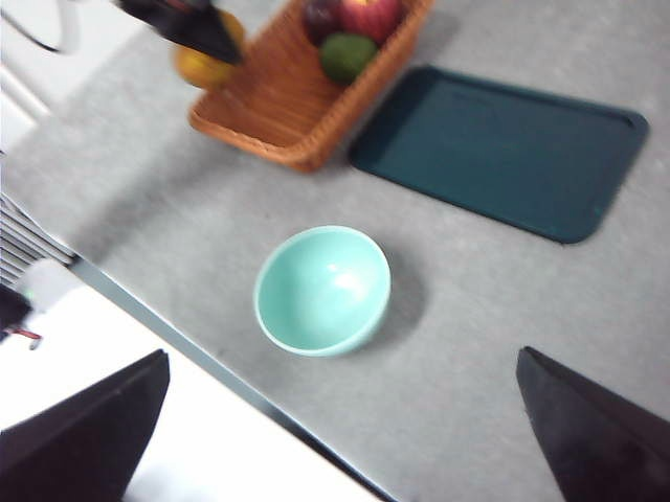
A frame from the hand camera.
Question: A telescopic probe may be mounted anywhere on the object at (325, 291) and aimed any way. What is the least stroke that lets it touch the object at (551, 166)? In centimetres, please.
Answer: 9.3

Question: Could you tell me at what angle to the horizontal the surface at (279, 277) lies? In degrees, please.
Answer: 68

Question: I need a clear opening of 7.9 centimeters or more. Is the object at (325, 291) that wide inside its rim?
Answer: yes

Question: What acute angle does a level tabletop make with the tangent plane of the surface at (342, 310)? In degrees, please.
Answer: 4

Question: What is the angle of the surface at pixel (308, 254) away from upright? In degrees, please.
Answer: 21

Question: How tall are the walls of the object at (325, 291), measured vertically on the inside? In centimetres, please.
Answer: 5.4

